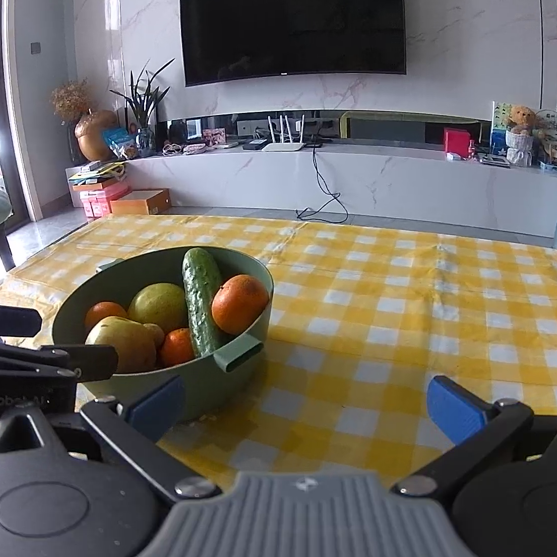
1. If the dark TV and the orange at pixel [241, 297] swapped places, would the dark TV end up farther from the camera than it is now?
No
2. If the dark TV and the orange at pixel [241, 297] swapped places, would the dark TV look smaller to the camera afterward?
No
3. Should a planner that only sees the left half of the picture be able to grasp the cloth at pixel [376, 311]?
No
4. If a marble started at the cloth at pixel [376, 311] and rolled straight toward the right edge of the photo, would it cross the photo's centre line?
No
